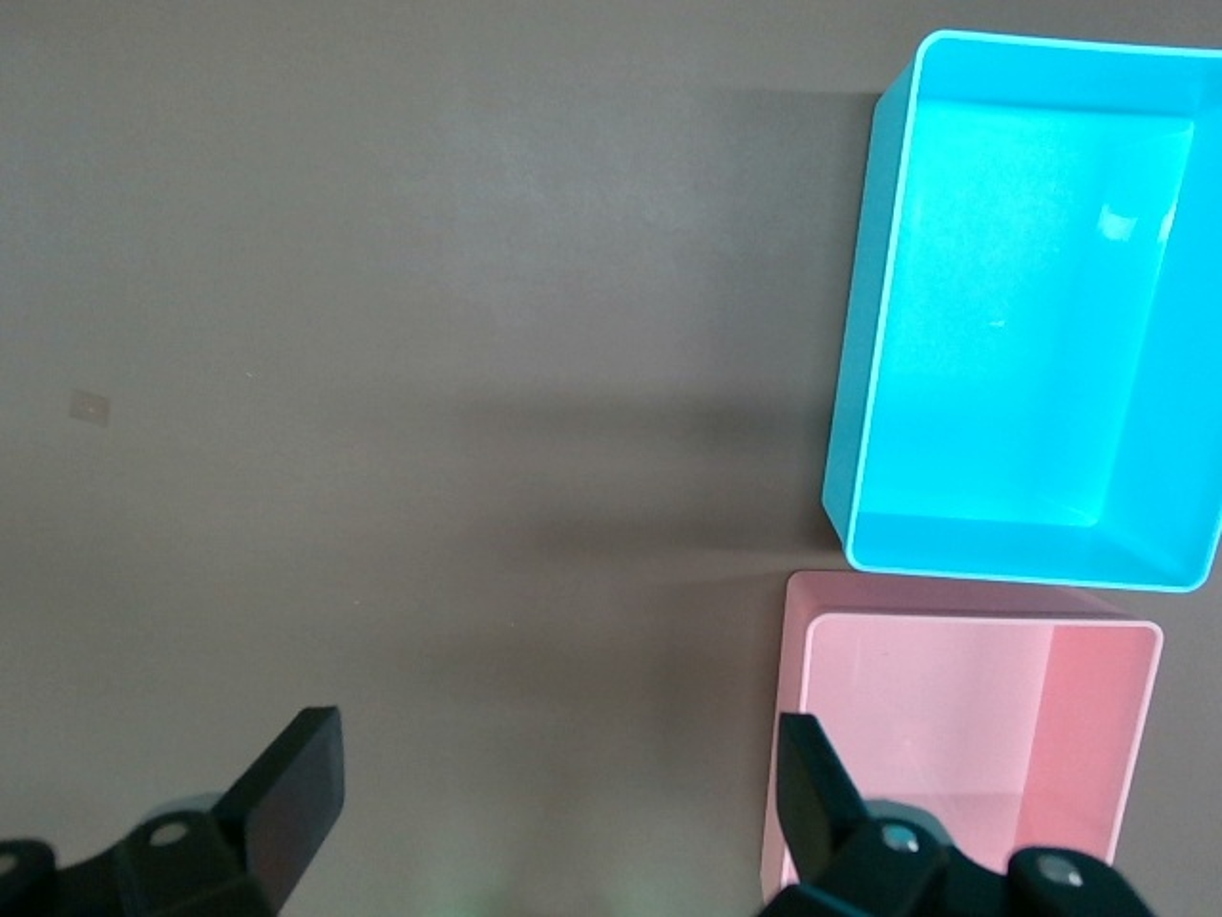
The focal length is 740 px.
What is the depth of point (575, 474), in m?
0.57
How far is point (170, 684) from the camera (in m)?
0.62
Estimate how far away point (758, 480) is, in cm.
57.2
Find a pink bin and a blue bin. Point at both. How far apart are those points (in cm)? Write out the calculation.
Pink bin: pixel (982, 705), depth ~ 61.2 cm
Blue bin: pixel (1028, 421), depth ~ 55.8 cm
Gap across the image ~ 23.5 cm
Depth gap = 61.2 - 55.8 = 5.4 cm
Straight-line distance = sqrt(gap across the image**2 + depth gap**2) = sqrt(23.5**2 + 5.4**2) = 24.1 cm
